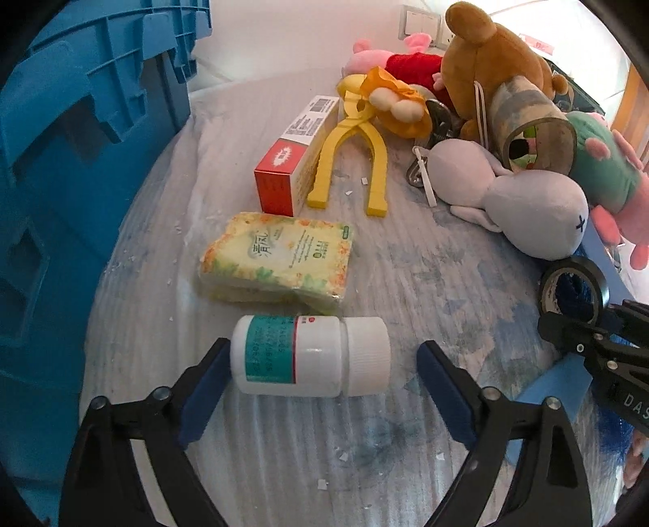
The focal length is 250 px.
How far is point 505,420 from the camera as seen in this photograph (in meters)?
0.051

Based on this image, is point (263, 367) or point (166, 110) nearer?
point (263, 367)

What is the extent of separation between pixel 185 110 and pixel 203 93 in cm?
15.3

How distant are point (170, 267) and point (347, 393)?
0.129 meters

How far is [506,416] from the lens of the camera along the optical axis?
2.06 inches

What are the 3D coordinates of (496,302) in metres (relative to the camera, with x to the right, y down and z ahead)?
(0.107, 0.017, 0.128)

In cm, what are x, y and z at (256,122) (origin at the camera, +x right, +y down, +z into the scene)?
(-7.8, -17.5, 24.1)

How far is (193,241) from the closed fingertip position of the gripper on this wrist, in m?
0.105

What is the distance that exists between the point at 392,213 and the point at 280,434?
0.488 ft

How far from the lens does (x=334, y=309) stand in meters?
0.120

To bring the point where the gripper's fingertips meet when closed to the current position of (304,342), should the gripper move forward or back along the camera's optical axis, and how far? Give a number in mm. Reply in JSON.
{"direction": "back", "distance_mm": 41}

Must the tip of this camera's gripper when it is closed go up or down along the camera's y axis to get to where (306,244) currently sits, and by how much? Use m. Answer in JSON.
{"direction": "up", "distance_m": 0.050}

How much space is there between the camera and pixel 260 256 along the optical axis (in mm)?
122

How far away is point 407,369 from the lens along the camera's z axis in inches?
4.34

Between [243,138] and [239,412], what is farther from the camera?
[243,138]

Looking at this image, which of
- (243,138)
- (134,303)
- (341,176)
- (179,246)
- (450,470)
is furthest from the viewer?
(243,138)

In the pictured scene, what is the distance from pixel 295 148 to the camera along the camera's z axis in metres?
0.141

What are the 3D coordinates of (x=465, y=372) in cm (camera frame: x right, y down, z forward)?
(5.4, 3.7, 7.9)

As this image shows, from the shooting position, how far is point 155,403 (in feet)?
0.196

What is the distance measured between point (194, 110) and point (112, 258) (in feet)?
0.933

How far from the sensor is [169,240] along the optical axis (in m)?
0.150

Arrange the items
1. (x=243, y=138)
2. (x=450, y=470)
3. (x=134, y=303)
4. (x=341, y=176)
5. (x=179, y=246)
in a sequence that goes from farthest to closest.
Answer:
1. (x=243, y=138)
2. (x=341, y=176)
3. (x=179, y=246)
4. (x=134, y=303)
5. (x=450, y=470)

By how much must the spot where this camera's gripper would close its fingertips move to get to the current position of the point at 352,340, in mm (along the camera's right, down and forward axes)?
(11, -10, -39)

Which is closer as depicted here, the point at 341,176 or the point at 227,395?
the point at 227,395

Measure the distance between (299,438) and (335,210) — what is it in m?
0.137

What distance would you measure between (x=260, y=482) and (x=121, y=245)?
0.191 meters

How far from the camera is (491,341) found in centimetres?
11.5
